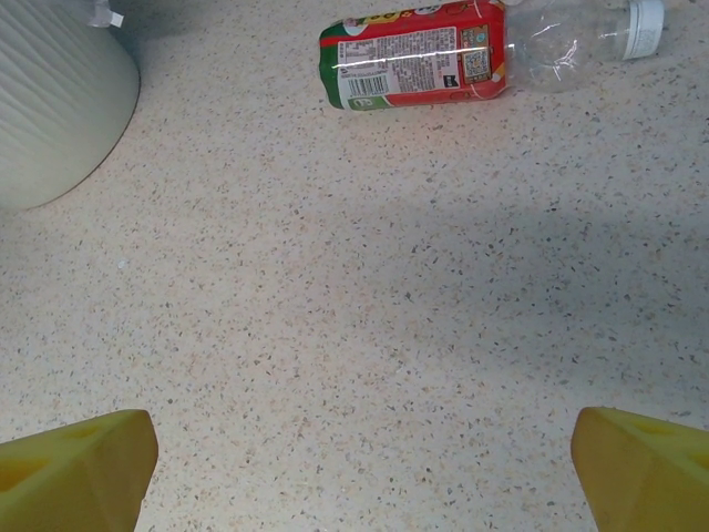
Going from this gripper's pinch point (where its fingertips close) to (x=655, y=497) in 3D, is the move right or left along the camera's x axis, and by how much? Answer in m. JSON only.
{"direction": "right", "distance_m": 0.047}

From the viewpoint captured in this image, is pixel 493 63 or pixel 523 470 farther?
pixel 493 63

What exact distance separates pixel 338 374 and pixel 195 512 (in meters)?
0.12

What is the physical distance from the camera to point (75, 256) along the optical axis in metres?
0.39

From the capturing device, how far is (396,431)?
9.59 inches

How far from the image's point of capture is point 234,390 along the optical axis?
287 millimetres

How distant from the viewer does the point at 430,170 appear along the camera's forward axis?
0.30m

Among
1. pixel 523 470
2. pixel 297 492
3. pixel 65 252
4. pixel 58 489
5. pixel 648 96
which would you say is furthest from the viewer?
pixel 65 252

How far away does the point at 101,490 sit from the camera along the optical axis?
0.246 feet

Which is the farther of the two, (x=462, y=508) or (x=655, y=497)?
(x=462, y=508)

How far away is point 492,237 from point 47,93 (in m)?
0.39

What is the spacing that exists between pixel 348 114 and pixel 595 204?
0.19 m

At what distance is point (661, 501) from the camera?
6.8 cm

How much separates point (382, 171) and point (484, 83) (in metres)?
0.09

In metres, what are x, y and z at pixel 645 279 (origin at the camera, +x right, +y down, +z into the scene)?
(0.155, 0.005, 0.230)

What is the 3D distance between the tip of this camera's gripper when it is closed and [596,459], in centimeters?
4.7

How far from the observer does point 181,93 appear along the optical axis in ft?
1.42

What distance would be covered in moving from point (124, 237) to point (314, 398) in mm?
237

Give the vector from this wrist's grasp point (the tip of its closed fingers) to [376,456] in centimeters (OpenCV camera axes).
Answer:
(1.0, 6.9, 14.9)

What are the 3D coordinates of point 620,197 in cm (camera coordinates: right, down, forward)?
(15.5, -4.2, 25.1)

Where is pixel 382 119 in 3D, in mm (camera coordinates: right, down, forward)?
(20, -116, 333)

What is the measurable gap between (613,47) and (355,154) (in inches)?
7.32

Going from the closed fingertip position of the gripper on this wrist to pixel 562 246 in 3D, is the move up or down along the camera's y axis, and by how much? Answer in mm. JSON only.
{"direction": "up", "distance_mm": 49}

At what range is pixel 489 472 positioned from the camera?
8.69 inches

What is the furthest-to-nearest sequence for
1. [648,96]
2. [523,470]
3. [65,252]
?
1. [65,252]
2. [648,96]
3. [523,470]

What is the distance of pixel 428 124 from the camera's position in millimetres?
316

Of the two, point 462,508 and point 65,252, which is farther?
point 65,252
